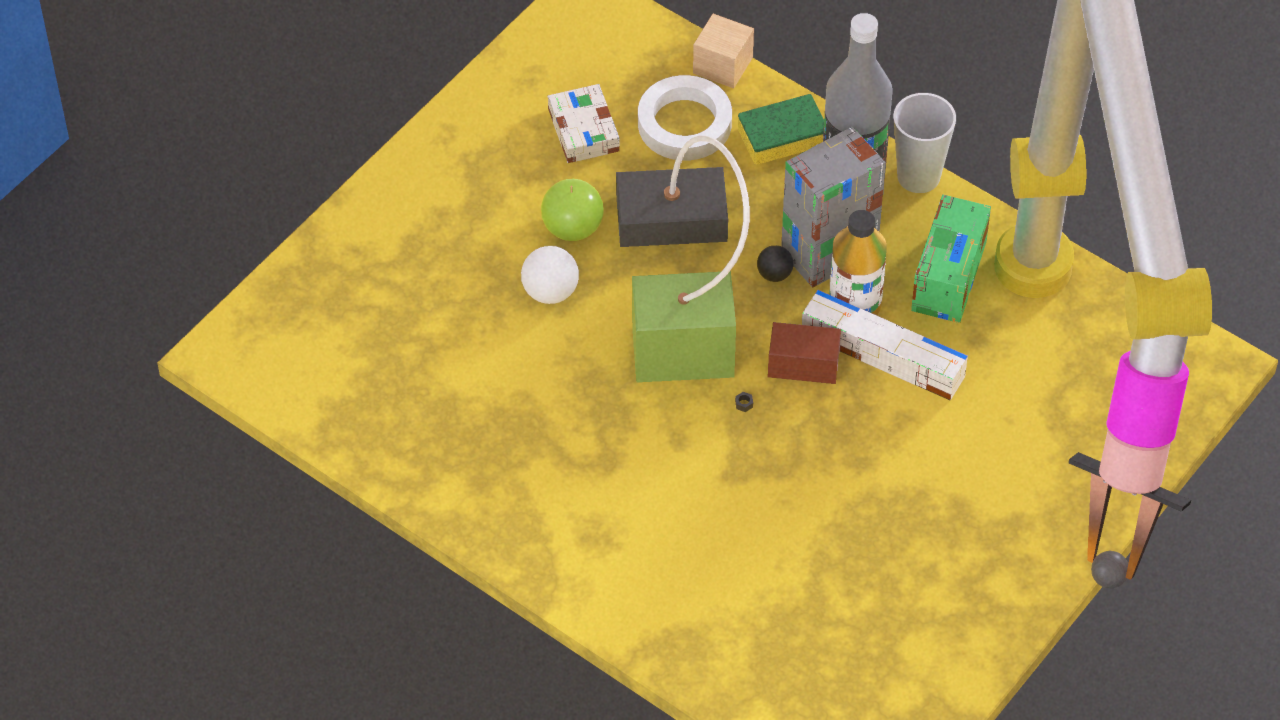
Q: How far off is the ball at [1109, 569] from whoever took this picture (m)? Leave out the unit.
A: 3.62
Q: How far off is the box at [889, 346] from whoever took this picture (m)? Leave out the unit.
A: 3.94
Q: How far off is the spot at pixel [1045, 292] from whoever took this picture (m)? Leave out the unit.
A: 4.02
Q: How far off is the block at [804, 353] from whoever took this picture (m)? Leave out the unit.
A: 3.93
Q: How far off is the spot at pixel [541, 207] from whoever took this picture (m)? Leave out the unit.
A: 4.06
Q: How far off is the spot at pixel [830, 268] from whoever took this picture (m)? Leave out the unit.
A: 4.03
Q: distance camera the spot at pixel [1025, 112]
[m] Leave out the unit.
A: 5.22
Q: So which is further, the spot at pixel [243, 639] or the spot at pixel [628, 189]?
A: spot at pixel [243, 639]
